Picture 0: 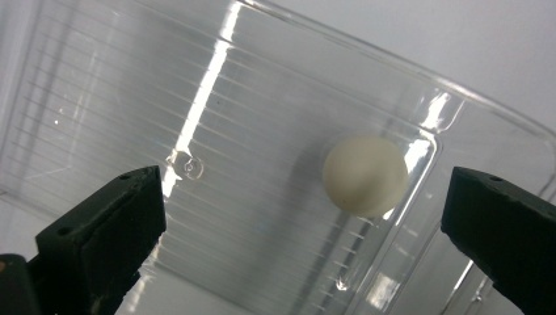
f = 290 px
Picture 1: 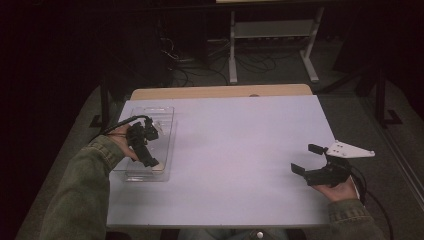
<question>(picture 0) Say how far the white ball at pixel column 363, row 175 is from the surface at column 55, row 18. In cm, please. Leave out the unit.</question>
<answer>21.1</answer>
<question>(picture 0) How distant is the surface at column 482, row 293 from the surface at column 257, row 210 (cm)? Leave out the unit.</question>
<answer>14.9</answer>
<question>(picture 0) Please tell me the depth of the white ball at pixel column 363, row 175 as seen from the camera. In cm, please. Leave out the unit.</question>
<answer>16.0</answer>
